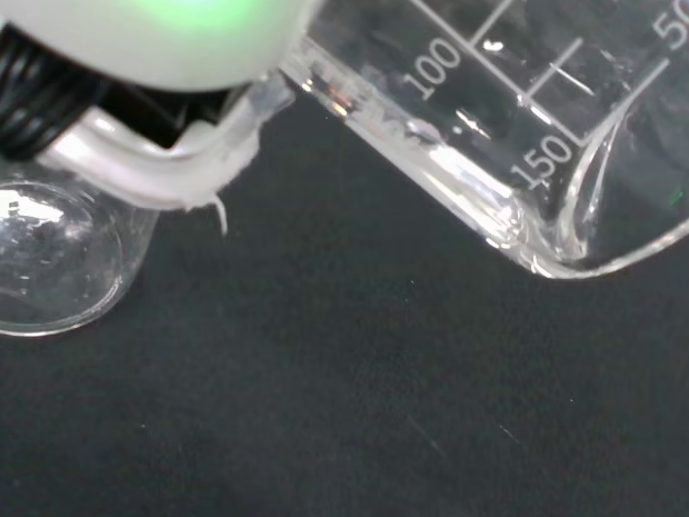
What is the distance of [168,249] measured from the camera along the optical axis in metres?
0.232

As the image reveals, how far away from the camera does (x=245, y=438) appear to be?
0.206m

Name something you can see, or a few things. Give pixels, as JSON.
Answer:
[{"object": "held beaker", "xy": [516, 118]}]

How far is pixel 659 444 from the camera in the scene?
0.285 metres

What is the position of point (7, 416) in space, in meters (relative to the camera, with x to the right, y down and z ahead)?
(-0.089, 0.042, 0.181)

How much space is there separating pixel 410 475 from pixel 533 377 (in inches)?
3.06

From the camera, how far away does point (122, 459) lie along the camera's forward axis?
188 millimetres

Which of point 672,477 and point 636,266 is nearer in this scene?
point 672,477

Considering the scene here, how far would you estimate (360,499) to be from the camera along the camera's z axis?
212mm

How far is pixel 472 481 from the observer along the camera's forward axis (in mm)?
233

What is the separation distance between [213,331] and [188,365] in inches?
0.59

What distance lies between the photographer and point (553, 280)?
0.315 meters

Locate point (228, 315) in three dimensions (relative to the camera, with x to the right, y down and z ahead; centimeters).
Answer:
(-3.9, 1.9, 22.8)

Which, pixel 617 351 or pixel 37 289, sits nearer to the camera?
pixel 37 289

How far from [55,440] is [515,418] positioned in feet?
0.527

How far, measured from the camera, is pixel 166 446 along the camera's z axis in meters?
0.195

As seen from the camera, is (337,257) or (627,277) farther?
(627,277)
